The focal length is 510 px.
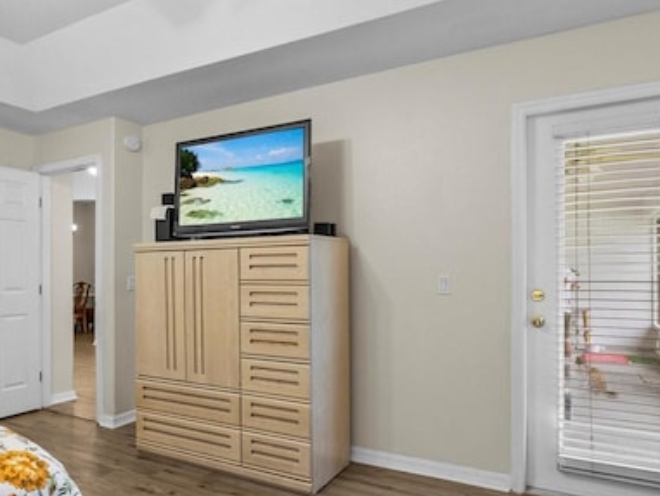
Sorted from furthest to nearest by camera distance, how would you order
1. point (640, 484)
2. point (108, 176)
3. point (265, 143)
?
point (108, 176)
point (265, 143)
point (640, 484)

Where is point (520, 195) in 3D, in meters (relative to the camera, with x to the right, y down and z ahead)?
(0.98, -0.28, 2.72)

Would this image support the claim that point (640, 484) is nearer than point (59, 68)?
Yes

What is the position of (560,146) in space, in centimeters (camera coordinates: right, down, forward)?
(117, -52, 270)

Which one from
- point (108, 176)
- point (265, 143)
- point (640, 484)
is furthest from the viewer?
point (108, 176)

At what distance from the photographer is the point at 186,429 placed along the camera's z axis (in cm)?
306

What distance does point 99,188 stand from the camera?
3.83 meters

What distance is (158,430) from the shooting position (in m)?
3.16

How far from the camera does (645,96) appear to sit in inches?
98.4

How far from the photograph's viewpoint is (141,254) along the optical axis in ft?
10.7

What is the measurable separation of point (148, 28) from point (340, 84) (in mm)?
1227

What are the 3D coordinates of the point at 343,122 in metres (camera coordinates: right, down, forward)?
(0.08, -0.79, 3.19)

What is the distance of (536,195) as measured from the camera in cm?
275

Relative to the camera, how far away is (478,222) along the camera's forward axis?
282 cm

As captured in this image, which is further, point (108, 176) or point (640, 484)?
point (108, 176)

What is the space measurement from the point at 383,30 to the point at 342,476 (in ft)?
7.96

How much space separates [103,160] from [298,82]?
1.74 meters

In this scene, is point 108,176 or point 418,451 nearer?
point 418,451

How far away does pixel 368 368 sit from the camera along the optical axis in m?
3.09

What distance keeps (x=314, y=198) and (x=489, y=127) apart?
3.66ft

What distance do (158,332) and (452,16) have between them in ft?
8.07

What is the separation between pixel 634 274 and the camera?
8.36 feet

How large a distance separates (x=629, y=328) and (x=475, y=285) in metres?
0.73
